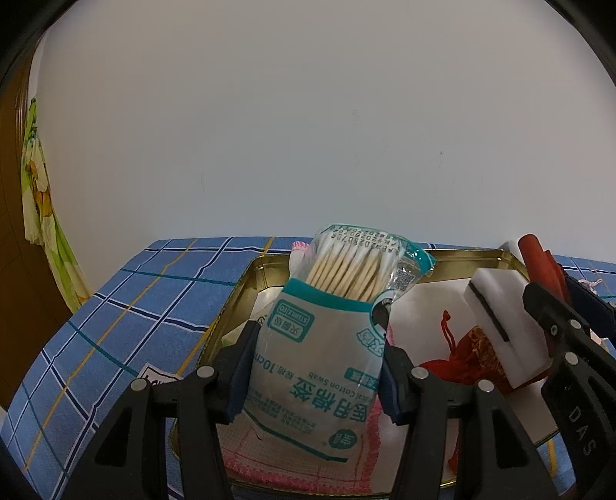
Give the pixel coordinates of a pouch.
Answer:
(466, 354)

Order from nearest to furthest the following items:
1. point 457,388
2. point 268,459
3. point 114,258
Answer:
point 457,388, point 268,459, point 114,258

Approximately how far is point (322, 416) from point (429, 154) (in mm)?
308

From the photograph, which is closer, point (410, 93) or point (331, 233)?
point (331, 233)

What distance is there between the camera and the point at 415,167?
0.271 m

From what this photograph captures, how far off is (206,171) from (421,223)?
34.3 centimetres

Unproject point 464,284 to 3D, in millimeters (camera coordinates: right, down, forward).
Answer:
(169, 23, 219)

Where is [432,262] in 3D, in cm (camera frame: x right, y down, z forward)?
(6.6, 0.0, 11.6)

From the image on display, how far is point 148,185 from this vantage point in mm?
378

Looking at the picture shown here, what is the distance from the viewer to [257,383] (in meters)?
0.086

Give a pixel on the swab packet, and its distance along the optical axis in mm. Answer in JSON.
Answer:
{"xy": [323, 369], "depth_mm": 83}

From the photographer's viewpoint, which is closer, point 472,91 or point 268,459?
point 268,459

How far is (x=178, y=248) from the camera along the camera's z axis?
0.391m

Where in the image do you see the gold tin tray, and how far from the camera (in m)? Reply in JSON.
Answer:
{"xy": [455, 254], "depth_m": 0.215}

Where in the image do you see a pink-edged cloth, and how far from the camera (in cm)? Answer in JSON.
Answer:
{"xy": [308, 467], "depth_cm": 9.4}

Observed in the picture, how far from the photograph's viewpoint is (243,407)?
0.085 meters

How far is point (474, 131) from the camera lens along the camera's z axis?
0.717 ft

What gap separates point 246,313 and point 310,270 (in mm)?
121

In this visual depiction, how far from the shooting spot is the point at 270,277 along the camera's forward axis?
24.1 centimetres

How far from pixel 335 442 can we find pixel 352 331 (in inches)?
1.81

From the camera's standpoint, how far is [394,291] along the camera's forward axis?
100 mm

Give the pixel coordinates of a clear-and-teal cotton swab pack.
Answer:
[327,345]
